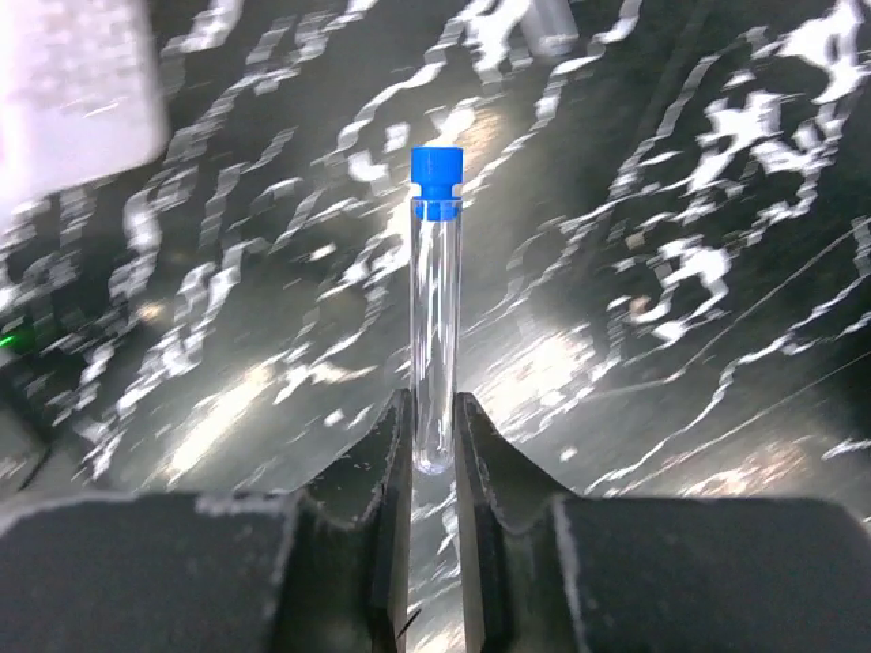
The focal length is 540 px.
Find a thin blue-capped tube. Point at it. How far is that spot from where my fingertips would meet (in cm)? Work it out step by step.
Where the fingertips would meet: at (434, 401), depth: about 14.9 cm
Thin blue-capped tube: at (437, 166), depth: about 12.1 cm
Forward = object depth - fingertip depth = 12.1 - 14.9 = -2.8 cm
Right of the fingertips: about 0.1 cm
Down from the fingertips: about -5.7 cm
Total distance = sqrt(forward^2 + right^2 + down^2) = sqrt((-2.8)^2 + 0.1^2 + (-5.7)^2) = 6.4 cm
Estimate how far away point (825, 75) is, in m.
0.182
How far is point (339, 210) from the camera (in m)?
0.259
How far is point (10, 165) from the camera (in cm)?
18.8
